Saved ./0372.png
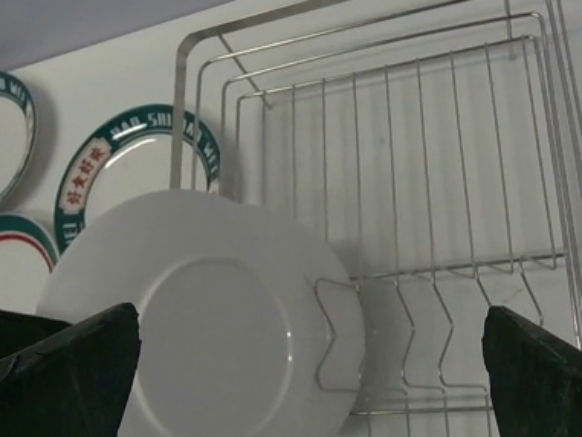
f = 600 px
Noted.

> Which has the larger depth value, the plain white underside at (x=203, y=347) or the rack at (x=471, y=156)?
rack
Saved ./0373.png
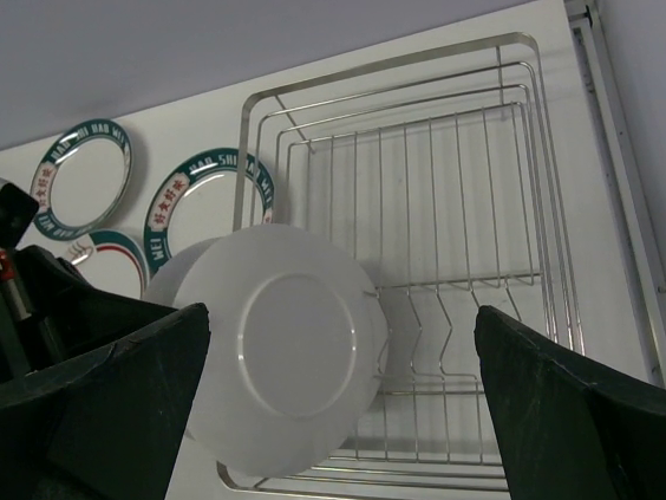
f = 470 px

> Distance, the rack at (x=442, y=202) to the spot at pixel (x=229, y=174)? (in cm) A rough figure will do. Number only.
29
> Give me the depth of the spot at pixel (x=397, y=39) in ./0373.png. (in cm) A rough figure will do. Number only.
60
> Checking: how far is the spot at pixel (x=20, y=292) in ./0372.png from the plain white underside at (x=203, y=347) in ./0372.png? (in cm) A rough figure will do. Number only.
39
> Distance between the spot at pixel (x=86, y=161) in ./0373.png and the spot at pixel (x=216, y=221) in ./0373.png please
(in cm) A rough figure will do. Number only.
29
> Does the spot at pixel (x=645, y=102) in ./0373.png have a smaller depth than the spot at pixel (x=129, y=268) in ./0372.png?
no
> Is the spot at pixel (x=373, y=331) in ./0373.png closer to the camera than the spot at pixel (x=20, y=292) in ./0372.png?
yes
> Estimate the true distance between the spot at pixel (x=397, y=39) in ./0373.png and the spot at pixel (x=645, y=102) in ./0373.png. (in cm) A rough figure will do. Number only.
30
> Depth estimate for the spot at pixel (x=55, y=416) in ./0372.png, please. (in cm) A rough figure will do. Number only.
11
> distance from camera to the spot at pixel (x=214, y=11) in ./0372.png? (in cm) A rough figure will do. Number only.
67
